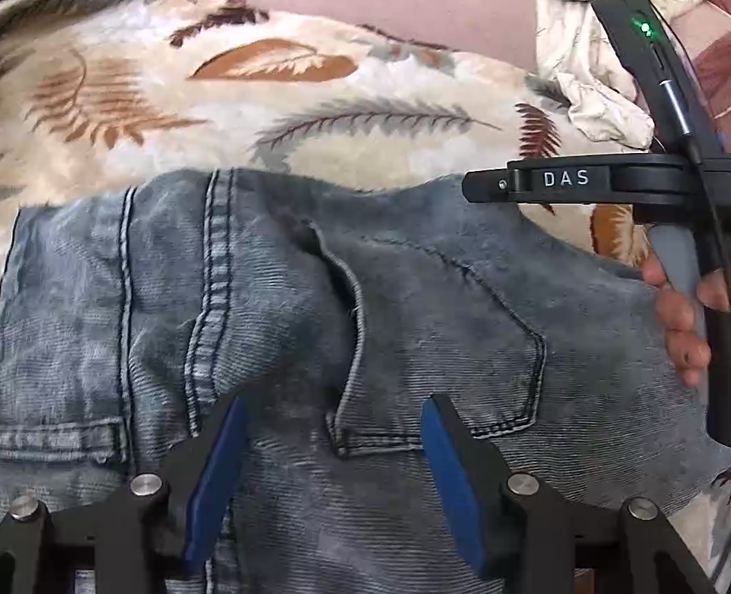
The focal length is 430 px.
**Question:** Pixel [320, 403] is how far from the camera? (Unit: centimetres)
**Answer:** Around 14 cm.

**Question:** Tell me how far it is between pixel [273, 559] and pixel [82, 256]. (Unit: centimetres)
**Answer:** It's about 13 cm.

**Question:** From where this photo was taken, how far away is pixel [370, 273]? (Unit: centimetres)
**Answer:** It's about 19 cm away.

